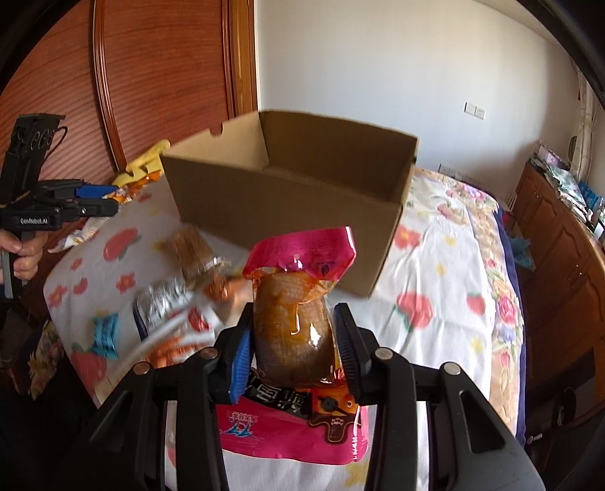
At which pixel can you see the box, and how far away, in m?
(303, 204), 0.188 m

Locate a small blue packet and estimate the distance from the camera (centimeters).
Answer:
(105, 334), 18.3 centimeters

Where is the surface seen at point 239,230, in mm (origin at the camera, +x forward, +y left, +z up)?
(265, 65, 25)

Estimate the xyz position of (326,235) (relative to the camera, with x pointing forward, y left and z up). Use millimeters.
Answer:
(109, -14, 8)

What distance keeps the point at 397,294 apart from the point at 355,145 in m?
0.244

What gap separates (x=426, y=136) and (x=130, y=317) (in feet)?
6.587

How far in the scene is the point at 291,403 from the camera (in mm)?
85

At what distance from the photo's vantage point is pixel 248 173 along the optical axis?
19.2 centimetres

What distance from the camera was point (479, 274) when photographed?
25.7cm

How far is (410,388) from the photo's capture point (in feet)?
0.181

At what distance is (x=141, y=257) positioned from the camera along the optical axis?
0.285 metres

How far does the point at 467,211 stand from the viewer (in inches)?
32.69

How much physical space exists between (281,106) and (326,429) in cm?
227.1

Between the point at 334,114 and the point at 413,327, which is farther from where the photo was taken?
the point at 334,114

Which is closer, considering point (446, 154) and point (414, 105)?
point (414, 105)

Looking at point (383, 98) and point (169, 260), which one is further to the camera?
point (383, 98)

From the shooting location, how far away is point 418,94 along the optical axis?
49.68 inches

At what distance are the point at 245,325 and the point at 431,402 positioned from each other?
8.2cm

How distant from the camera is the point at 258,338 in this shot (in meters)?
0.095
